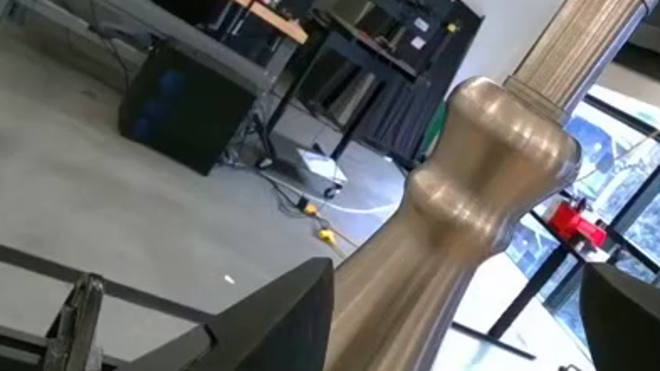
<question>Say the depth of the point at (7,245).
A: 165 cm
B: 77 cm
C: 36 cm
D: 17 cm</question>
<answer>A</answer>
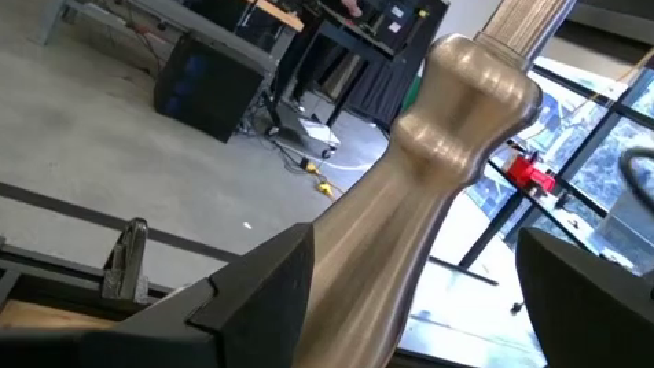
<question>Say the depth of the point at (51,83).
A: 152 cm
B: 224 cm
C: 103 cm</question>
<answer>B</answer>
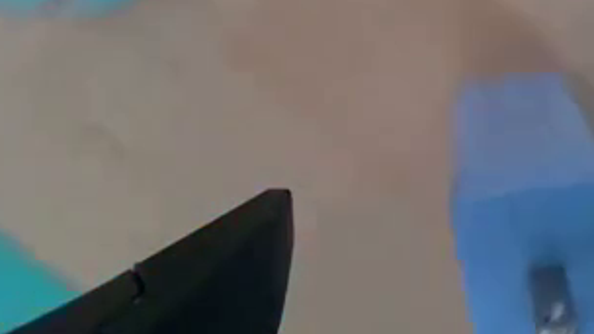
<question>Say the depth of the point at (249,319).
A: 14 cm
B: 9 cm</question>
<answer>B</answer>
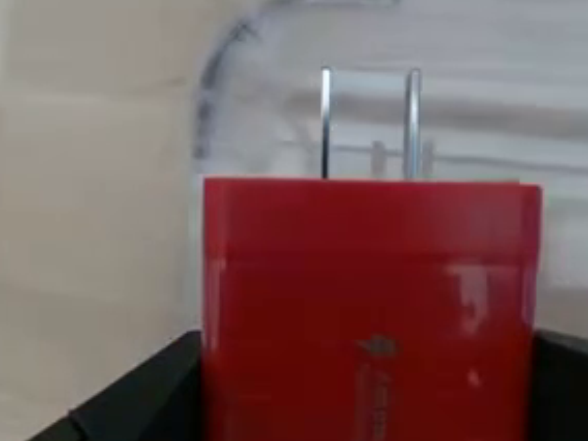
<question>Say the depth of the point at (555,261).
A: 7 cm
B: 27 cm
C: 13 cm
D: 3 cm</question>
<answer>C</answer>
